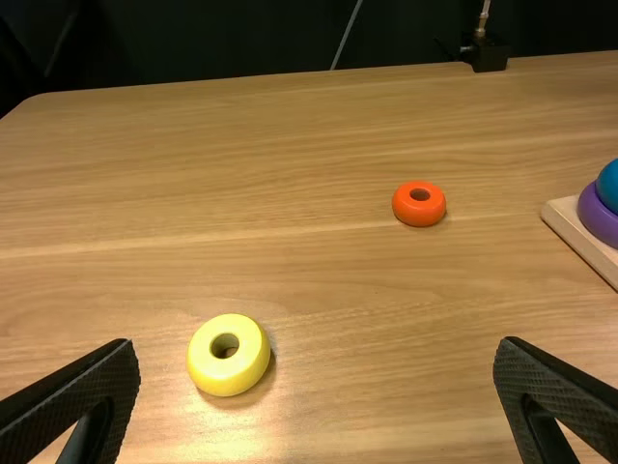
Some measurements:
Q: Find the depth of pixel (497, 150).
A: Pixel (497, 150) sits about 0.387 m away.
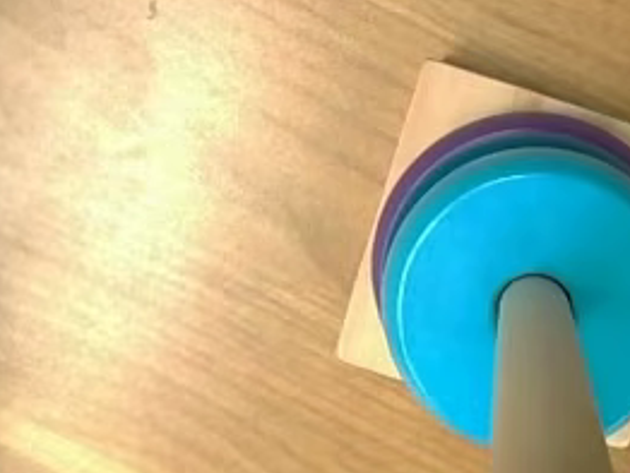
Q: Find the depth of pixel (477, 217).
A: Pixel (477, 217) sits about 0.183 m away.
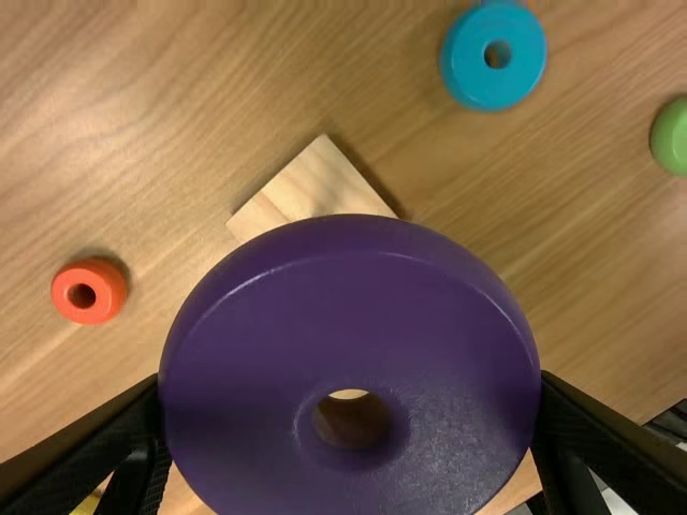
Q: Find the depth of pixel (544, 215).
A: Pixel (544, 215) sits about 0.292 m away.
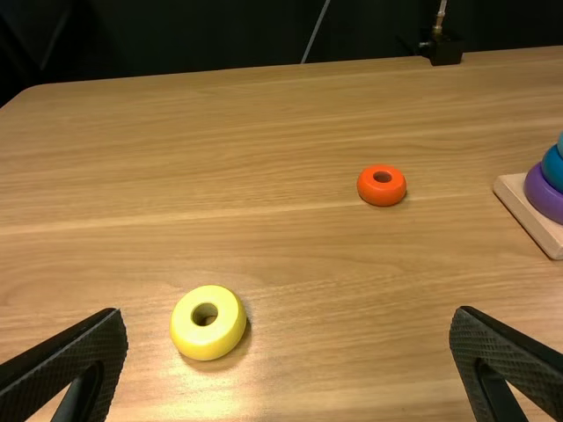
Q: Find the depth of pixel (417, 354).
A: Pixel (417, 354) sits about 0.209 m away.
